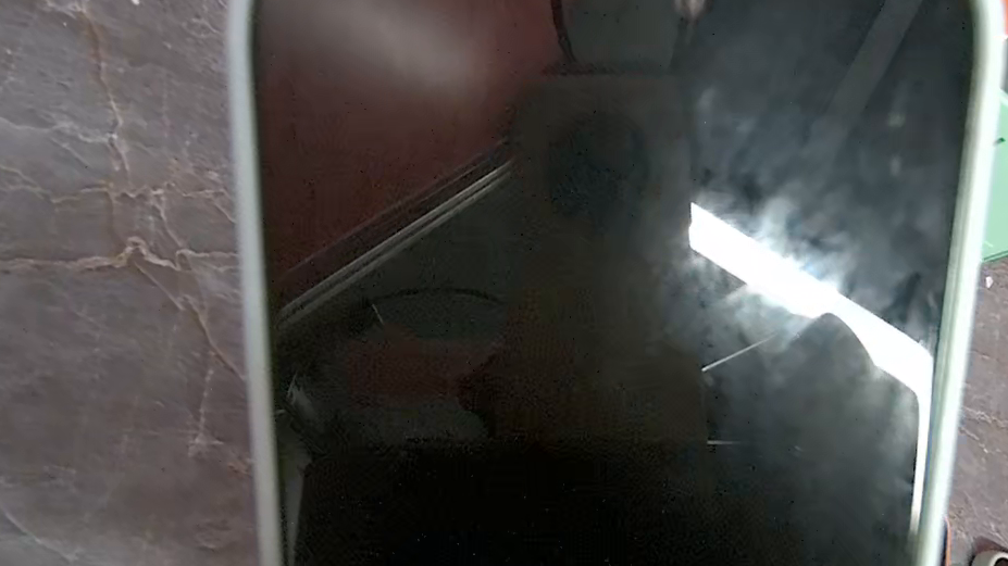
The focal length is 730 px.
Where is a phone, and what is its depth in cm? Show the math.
Position in the image: (610, 115)
Endpoints: (253, 438), (953, 438)
Apparent size = 953 − 253 = 700 px
True size ≈ 7.4 cm
Depth = focal length × true size ÷ apparent size = 730 × 7.4 ÷ 700 = 7.7 cm
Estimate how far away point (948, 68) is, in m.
0.069
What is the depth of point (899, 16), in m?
0.068
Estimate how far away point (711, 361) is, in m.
0.075
